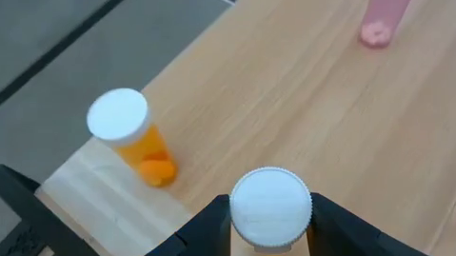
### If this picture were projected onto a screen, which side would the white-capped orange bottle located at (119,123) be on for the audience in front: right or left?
Left.

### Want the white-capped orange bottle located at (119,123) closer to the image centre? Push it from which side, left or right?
Left.

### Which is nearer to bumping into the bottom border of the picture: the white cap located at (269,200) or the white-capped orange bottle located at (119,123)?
The white cap.

